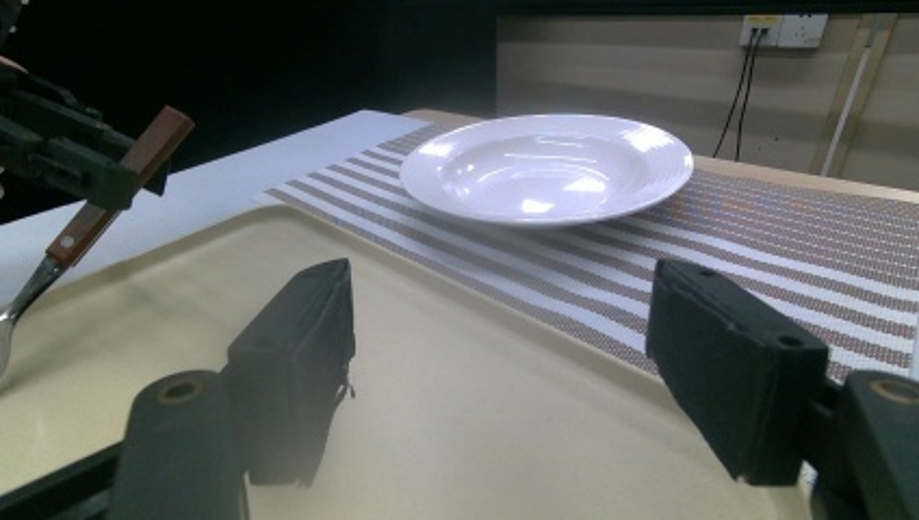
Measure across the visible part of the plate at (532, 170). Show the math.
Actual span ≈ 20.3 cm
Edge pixels: (402, 170), (692, 170)
Span in the image = 692 - 402 = 290 px
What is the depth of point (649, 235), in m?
0.31
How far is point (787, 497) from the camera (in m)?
0.15
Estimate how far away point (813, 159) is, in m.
1.22
